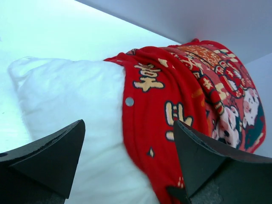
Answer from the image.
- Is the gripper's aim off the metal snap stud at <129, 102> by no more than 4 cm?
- No
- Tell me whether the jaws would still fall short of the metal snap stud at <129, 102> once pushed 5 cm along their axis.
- Yes
